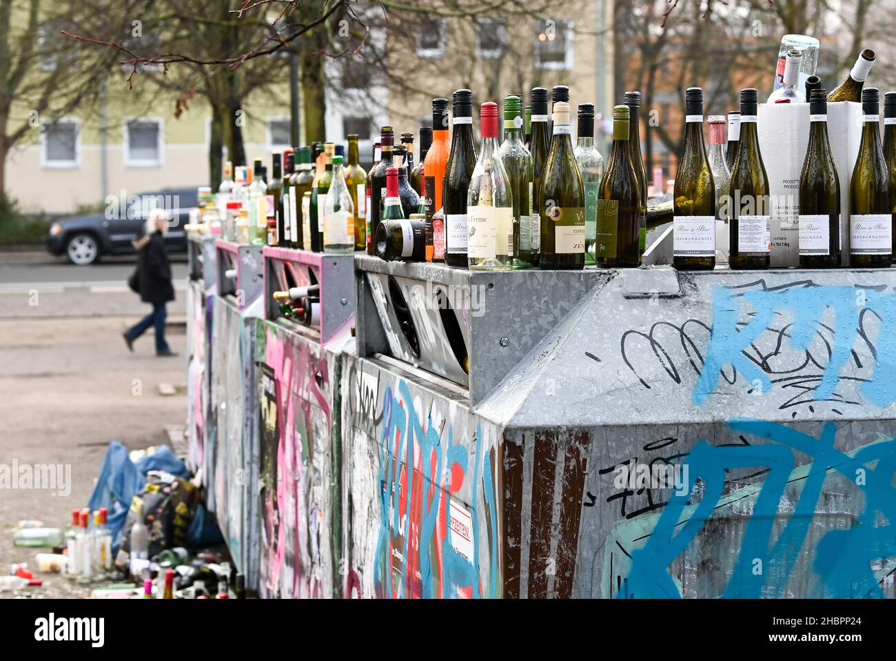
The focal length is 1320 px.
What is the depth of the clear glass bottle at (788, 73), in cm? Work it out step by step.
Opposite edges: (790, 49), (790, 102)
True size: about 15.2 cm
Size in pixels = 102 - 49 = 53 px
Distance = focal length * true size / size in pixels = 1320 * 15.2 / 53 = 378.6 cm
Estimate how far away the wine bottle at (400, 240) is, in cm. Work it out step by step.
Opposite edges: (375, 240), (425, 240)
True size: about 14.8 cm
Size in pixels = 425 - 375 = 50 px
Distance = focal length * true size / size in pixels = 1320 * 14.8 / 50 = 390.7 cm
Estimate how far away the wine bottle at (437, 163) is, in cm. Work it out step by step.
Opposite edges: (446, 99), (432, 213)
True size: about 35.1 cm
Size in pixels = sqrt((446 - 432)^2 + (213 - 99)^2) = 115 px
Distance = focal length * true size / size in pixels = 1320 * 35.1 / 115 = 402.9 cm
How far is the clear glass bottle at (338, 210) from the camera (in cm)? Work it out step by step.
Opposite edges: (339, 155), (338, 253)
True size: about 39.9 cm
Size in pixels = sqrt((339 - 338)^2 + (253 - 155)^2) = 98 px
Distance = focal length * true size / size in pixels = 1320 * 39.9 / 98 = 537.4 cm
